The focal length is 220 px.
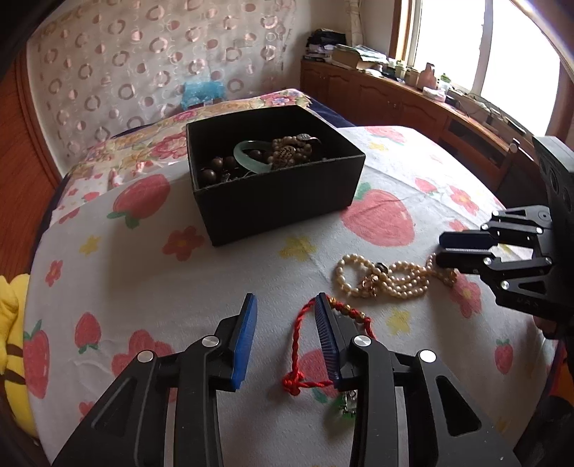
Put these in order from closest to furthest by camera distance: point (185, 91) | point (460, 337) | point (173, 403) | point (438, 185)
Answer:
point (173, 403), point (460, 337), point (438, 185), point (185, 91)

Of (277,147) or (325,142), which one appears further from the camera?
(277,147)

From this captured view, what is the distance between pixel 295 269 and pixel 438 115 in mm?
1345

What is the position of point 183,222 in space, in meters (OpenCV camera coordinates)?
(-0.092, -0.020, 0.181)

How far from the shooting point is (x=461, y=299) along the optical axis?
141mm

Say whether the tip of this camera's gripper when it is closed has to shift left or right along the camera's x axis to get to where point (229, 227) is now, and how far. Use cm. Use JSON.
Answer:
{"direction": "left", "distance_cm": 4.0}

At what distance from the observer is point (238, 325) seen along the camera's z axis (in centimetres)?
9.0

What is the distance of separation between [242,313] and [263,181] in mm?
80

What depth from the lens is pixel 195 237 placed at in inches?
6.73

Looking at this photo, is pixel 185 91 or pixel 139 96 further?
pixel 185 91

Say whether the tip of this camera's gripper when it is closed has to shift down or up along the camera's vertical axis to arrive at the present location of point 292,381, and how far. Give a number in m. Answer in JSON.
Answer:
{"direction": "down", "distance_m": 0.042}

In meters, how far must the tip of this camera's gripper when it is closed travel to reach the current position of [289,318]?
0.01

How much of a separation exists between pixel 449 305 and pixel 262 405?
157mm

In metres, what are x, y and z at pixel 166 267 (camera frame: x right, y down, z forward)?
(-0.093, 0.018, 0.153)

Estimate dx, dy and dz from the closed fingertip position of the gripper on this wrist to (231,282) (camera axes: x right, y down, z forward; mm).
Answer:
(-38, -8, 18)

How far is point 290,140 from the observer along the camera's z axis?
197mm

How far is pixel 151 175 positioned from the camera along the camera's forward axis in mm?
226

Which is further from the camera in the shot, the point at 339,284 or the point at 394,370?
the point at 339,284

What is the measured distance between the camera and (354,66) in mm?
1196

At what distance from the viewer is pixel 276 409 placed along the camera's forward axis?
0.10m

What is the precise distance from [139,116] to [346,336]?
6.904 ft

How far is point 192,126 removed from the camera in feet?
0.61

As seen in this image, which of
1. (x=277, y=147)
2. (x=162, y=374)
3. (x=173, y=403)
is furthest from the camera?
(x=277, y=147)

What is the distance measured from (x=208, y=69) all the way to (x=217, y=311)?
206.0 cm

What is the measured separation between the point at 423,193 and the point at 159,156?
939mm

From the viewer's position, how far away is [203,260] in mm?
159

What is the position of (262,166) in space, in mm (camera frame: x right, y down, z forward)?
(-21, -67, 182)
